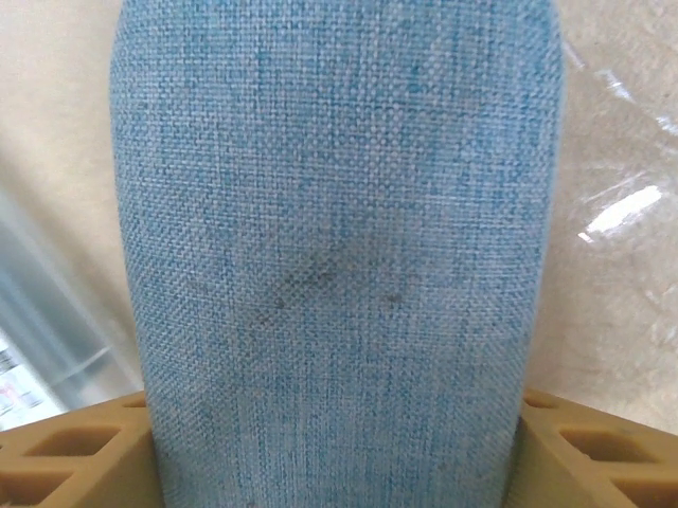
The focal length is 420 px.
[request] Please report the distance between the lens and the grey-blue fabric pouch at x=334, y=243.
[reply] 5.8 centimeters
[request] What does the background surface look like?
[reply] It is a beige-brown surface, with what looks like shiny clear plastic over part of it.
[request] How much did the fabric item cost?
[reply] Can't tell from the photo.
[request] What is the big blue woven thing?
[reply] It looks like a fabric-covered case or pouch with rounded corners, though its exact use isn't clear.
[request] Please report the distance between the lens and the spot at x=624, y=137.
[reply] 7.3 centimeters
